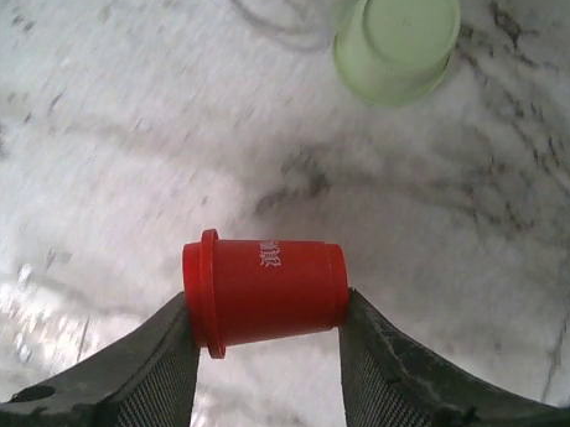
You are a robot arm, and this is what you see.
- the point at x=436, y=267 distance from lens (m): 0.165
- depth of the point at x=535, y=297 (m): 0.162
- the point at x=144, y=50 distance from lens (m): 0.170
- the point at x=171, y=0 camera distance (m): 0.167
